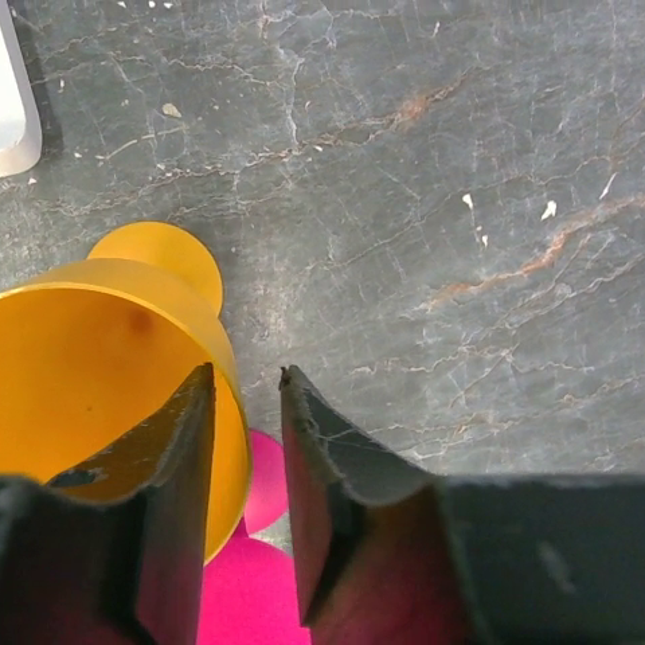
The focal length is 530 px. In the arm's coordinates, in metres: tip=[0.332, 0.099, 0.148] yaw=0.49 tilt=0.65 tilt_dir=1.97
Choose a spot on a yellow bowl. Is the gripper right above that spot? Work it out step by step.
Yellow bowl: pixel (46, 370)
Going straight down, the gripper lands at: (231, 293)
Error right in the image ≈ -0.065 m
Error up in the image ≈ -0.005 m
Image right, in the arm's axes = (cos(yaw), sin(yaw)) = (cos(0.49), sin(0.49)) = (0.882, 0.471)
Image up, in the arm's axes = (-sin(yaw), cos(yaw)) = (-0.471, 0.882)
Move = error right × image right + error up × image up = -0.065 × (0.882, 0.471) + (-0.005) × (-0.471, 0.882) = (-0.055, -0.035) m
Goal = tip + move = (0.332, 0.099) + (-0.055, -0.035) = (0.277, 0.064) m
Distance to move = √((-0.055)² + (-0.035)²) = 0.065 m
Lined up (within 0.02 m)? 0.065 ≥ 0.02, so no
